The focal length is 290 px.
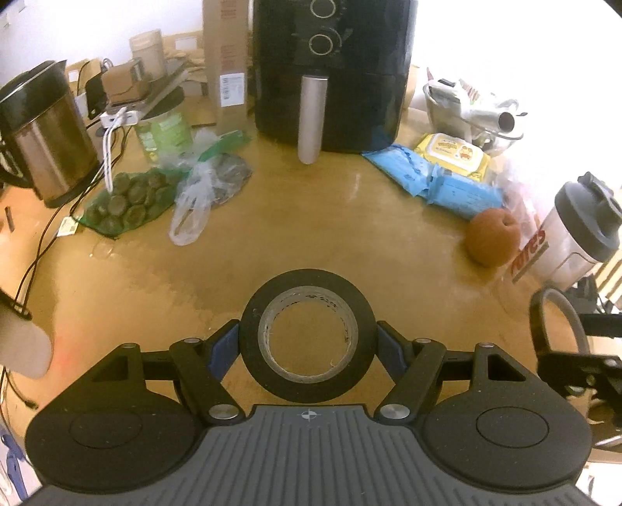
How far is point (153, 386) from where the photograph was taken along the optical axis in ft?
0.767

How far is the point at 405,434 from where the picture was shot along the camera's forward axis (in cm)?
5.2

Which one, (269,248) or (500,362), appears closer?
(500,362)

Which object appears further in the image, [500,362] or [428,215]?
[428,215]

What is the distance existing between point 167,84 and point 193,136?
0.122 metres

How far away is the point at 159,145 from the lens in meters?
0.396

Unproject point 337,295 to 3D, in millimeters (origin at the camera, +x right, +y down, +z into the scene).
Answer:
(15, 18, 147)

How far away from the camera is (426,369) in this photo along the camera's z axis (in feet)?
0.256

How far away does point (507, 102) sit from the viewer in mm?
380

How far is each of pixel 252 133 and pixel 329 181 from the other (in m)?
0.190

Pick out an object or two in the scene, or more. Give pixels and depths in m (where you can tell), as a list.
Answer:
- kettle (47, 136)
- black air fryer (331, 70): 0.335 m
- fruit (492, 236): 0.308 m
- thick black tape roll (307, 278): 0.151 m
- cardboard tube (311, 117): 0.347 m
- wooden table (311, 218): 0.377 m

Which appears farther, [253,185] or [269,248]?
[253,185]

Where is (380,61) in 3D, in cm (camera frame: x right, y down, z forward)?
(10.1, -27.8, 32.8)

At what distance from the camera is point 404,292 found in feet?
1.048

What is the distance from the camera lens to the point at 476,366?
0.074 m

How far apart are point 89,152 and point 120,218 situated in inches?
8.88

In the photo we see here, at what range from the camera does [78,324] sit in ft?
0.895

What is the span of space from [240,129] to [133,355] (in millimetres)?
478
